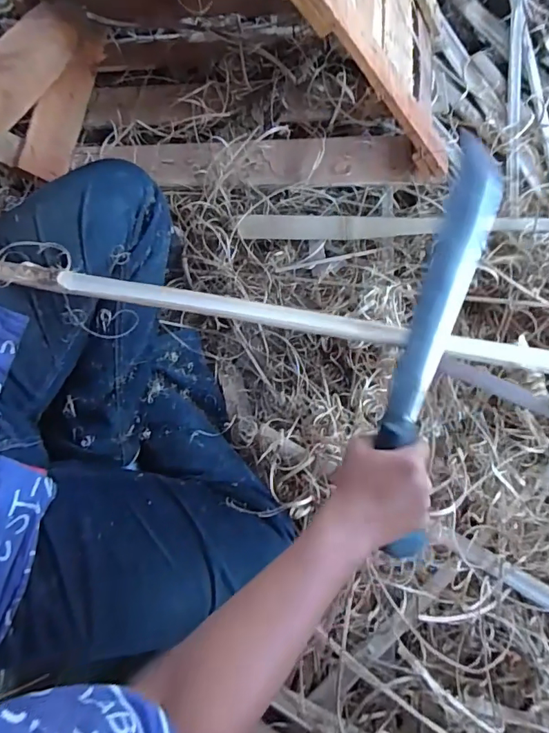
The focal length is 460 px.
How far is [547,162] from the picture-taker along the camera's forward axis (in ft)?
2.188

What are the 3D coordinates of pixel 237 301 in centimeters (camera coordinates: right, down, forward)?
(-3.8, -7.0, 47.5)

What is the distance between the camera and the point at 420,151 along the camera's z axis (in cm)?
57.4

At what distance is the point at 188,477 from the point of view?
589mm

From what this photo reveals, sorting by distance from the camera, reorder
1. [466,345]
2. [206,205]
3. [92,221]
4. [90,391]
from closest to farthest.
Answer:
[466,345] < [92,221] < [90,391] < [206,205]

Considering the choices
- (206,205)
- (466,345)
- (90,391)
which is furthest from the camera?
(206,205)

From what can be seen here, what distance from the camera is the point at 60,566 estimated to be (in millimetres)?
496

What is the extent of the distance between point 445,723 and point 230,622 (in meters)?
0.348

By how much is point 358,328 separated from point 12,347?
1.209 ft

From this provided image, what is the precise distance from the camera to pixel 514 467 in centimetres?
60.5

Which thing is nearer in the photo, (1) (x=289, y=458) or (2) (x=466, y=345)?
(2) (x=466, y=345)

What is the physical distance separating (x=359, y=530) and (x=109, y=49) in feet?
2.843

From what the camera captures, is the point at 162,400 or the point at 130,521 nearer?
the point at 130,521

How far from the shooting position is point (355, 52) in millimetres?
439

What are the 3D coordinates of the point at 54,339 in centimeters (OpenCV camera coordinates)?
(-24.8, -3.2, 52.0)

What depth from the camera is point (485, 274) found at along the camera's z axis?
2.125ft

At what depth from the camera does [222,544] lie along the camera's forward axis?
55.0 centimetres

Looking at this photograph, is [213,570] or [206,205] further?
[206,205]

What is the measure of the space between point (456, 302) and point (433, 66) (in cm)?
47.8

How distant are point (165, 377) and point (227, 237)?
0.228 metres

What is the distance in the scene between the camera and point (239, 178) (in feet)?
2.185

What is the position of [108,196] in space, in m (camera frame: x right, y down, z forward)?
(-0.189, -0.195, 0.504)

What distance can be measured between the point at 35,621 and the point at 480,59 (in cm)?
96.8
